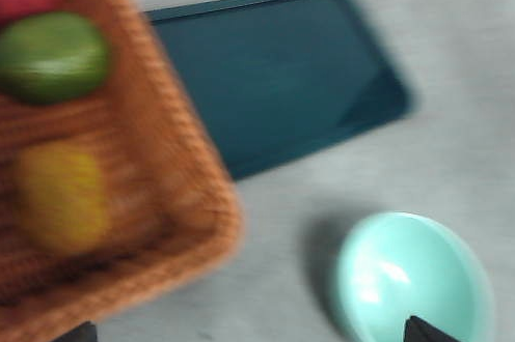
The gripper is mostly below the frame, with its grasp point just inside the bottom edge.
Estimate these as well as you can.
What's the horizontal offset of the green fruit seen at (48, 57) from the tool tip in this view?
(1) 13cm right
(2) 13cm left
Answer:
(2)
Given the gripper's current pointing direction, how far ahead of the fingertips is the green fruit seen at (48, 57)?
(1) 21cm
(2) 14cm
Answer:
(1)
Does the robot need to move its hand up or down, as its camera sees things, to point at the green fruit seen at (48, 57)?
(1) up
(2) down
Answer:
(1)
